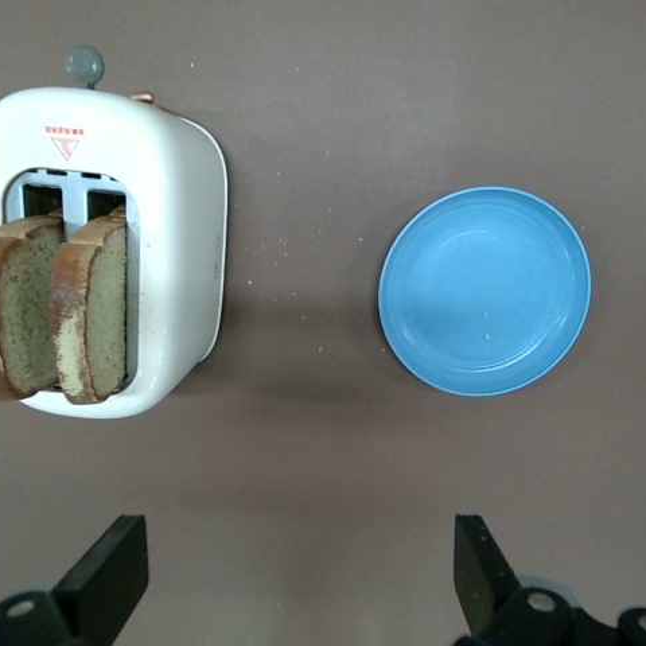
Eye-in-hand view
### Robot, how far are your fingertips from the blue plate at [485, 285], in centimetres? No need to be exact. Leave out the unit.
39

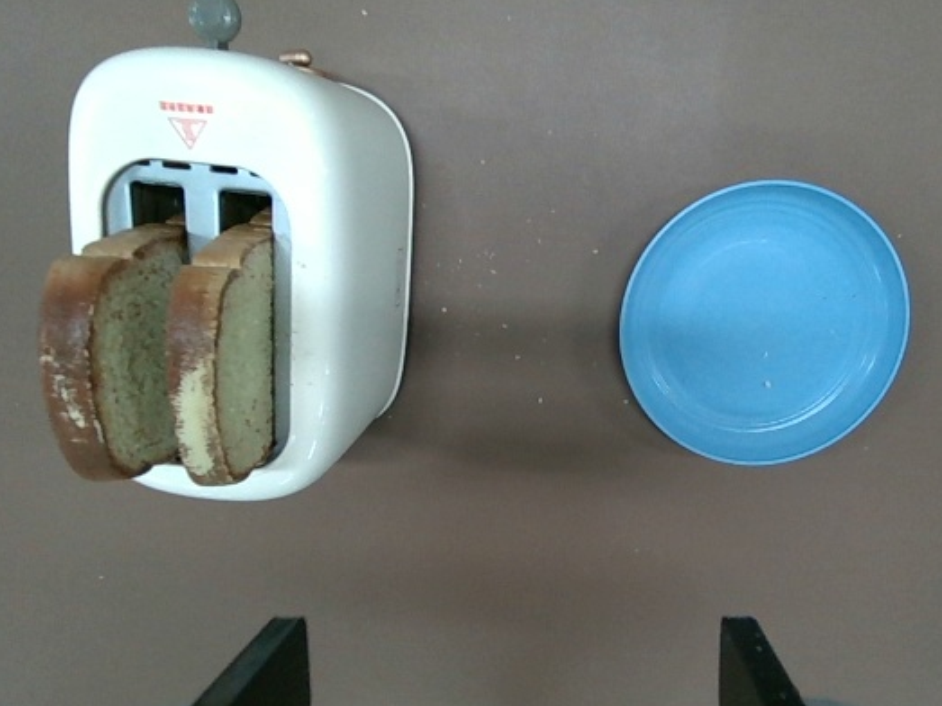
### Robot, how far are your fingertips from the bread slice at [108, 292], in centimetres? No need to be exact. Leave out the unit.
22

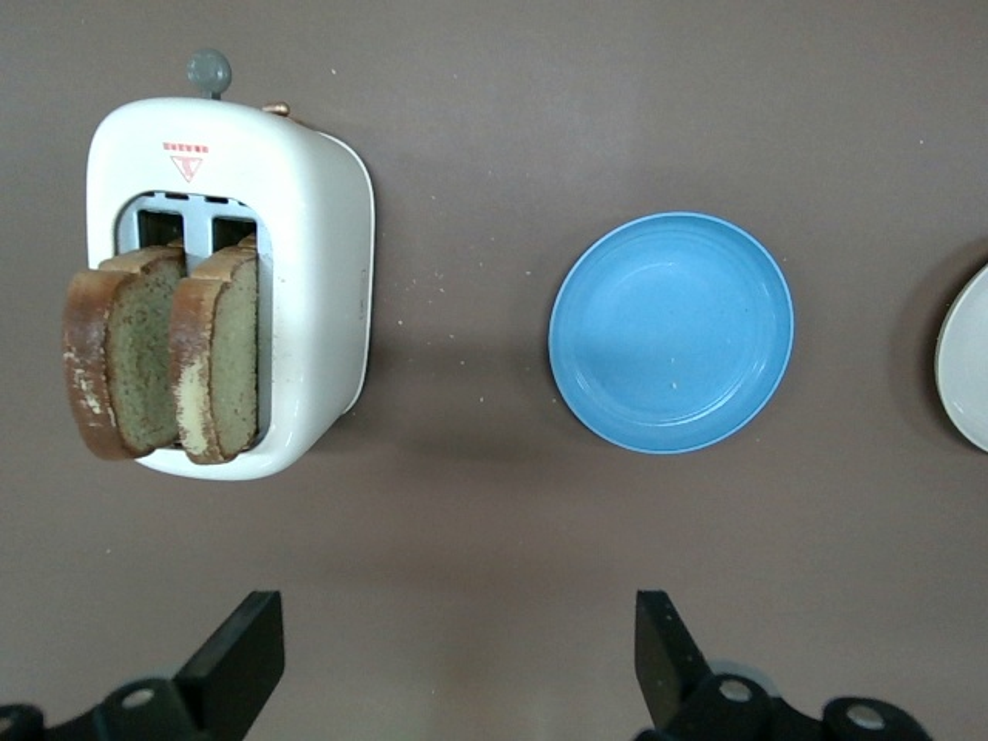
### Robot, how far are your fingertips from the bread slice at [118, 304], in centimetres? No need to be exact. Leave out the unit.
23

